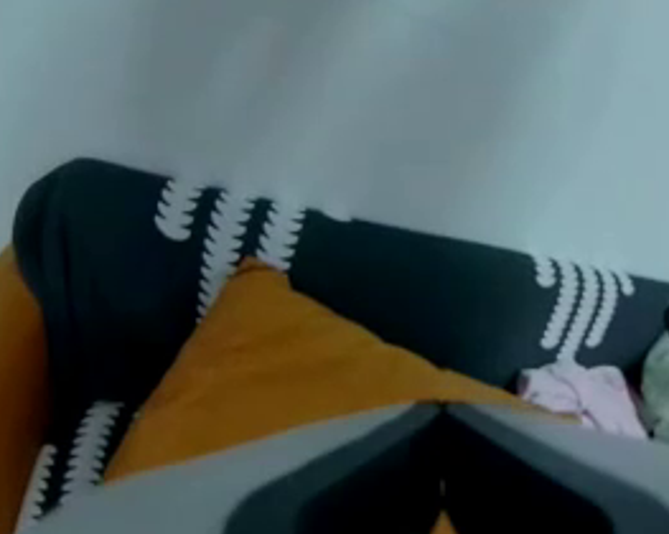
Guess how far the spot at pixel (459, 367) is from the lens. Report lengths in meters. Roughly 0.692 m
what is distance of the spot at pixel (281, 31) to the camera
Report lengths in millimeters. Roughly 435 mm
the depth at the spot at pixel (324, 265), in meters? Roughly 0.582 m
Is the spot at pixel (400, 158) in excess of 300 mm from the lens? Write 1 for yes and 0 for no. 1
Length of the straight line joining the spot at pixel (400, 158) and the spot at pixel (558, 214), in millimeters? Roughly 348 mm
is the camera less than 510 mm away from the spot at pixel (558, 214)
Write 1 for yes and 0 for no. 0
